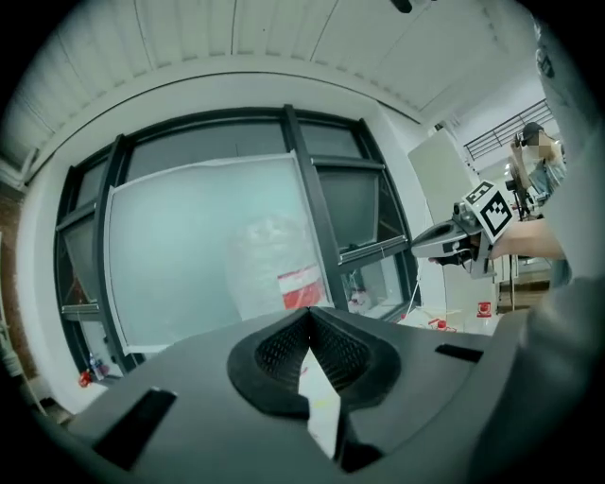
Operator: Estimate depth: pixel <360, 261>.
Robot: ~101.4 cm
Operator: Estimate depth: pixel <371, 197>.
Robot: ~139.0 cm
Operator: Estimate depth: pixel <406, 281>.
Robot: ~129.4 cm
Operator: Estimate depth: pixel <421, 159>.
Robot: ~92.5 cm
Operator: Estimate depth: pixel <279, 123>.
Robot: ~116.7 cm
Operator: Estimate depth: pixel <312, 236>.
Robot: ~100.7 cm
